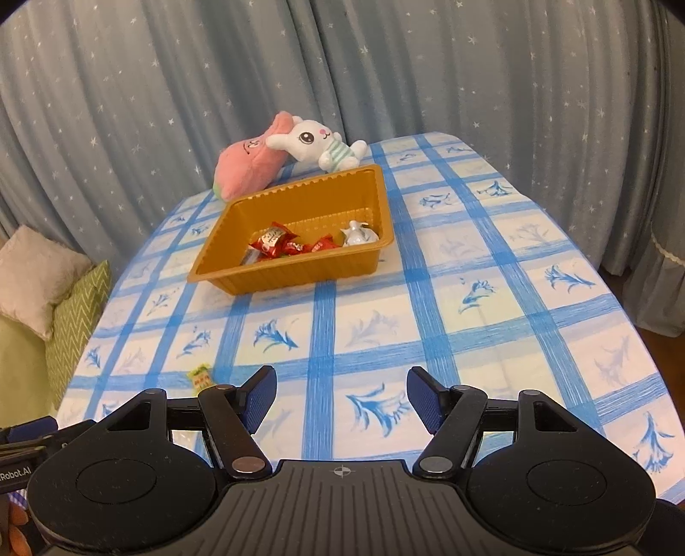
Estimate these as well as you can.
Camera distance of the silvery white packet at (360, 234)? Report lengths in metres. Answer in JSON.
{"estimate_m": 0.414}
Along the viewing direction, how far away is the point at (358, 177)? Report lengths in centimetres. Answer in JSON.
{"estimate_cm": 47.9}
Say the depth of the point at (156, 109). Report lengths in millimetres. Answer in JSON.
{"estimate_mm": 687}
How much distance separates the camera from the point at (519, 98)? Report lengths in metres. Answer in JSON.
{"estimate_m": 0.704}
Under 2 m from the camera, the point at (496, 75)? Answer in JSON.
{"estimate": true}
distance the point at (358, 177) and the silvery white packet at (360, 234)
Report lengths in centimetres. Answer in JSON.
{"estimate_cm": 12.5}
